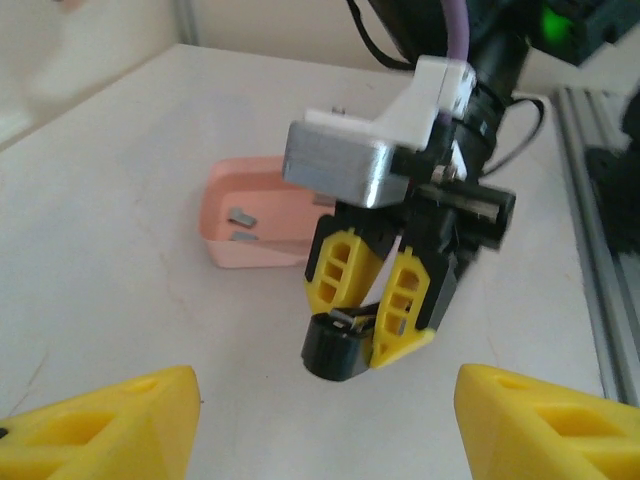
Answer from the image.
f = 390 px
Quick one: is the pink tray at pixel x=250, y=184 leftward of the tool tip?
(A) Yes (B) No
A

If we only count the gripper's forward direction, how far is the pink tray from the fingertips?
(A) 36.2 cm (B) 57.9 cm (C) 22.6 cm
A

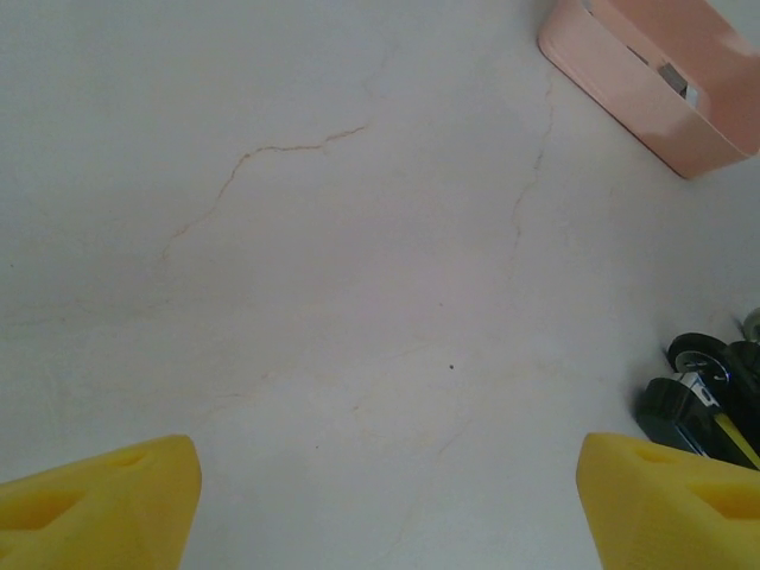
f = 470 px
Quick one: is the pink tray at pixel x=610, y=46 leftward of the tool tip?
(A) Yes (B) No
B

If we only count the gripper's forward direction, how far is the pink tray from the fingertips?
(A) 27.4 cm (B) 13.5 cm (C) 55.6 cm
A

